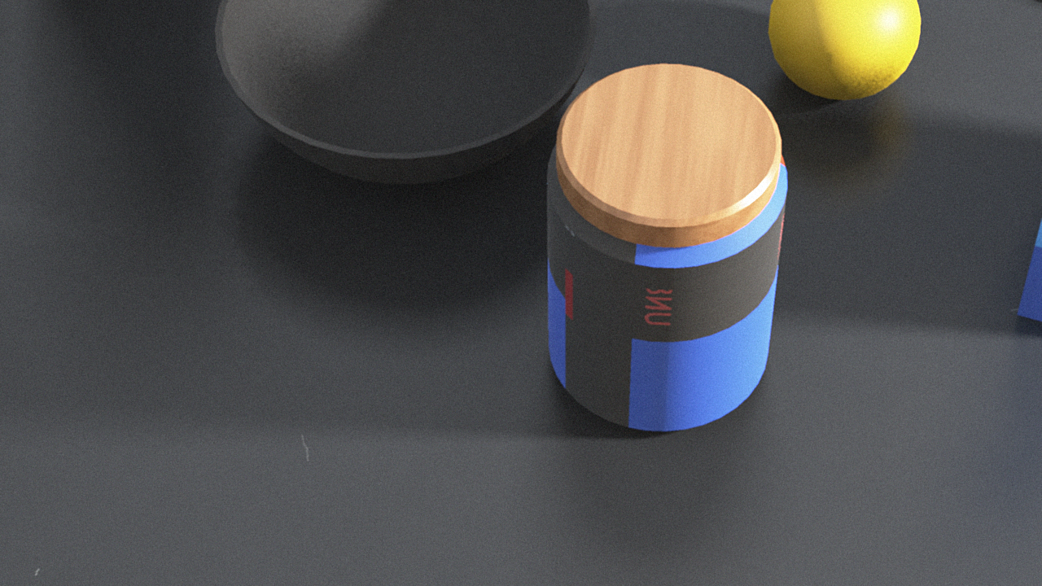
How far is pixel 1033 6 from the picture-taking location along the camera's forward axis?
3.295 feet

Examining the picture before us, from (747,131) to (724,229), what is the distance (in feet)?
0.138

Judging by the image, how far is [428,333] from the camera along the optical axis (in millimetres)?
886

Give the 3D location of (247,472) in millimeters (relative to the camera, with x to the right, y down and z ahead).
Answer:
(-108, 71, 843)

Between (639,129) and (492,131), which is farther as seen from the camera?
(492,131)

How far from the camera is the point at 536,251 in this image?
91.3 cm

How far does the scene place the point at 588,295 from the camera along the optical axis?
797 millimetres

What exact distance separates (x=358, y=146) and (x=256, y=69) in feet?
0.184

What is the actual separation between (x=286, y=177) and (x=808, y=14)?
23.8cm

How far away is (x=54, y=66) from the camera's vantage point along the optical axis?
0.990 metres

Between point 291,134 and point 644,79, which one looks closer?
point 644,79

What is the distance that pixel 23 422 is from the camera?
2.822 ft

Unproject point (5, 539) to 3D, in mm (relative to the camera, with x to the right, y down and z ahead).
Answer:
(-198, 95, 825)

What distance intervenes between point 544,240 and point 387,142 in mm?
88

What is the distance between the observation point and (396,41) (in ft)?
3.244

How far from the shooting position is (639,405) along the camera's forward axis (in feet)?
2.734

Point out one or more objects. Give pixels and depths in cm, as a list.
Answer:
- jar (663, 245): 76.4 cm

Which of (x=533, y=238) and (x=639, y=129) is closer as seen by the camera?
(x=639, y=129)
